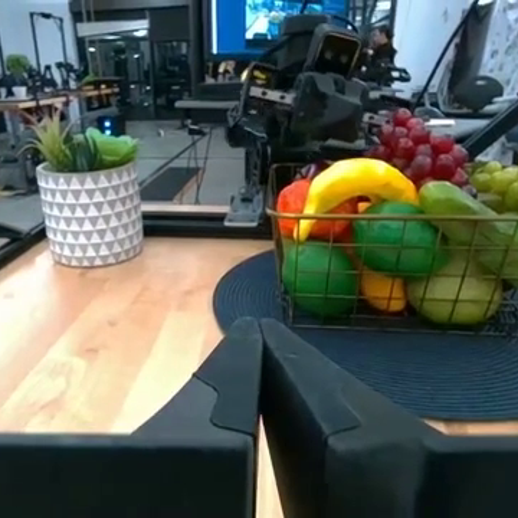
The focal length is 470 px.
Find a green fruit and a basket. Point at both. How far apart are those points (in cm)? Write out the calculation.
Green fruit: pixel (318, 271), depth ≈ 41.4 cm
Basket: pixel (475, 301), depth ≈ 41.0 cm
Offset in the image plane ≈ 14.1 cm
Depth offset = 41.4 - 41.0 = 0.4 cm
Straight-line distance = sqrt(offset in the image plane^2 + depth offset^2) = sqrt(14.1^2 + 0.4^2) = 14.1 cm
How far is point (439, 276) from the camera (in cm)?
40.6
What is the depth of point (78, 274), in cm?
59.5
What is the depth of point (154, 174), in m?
4.641
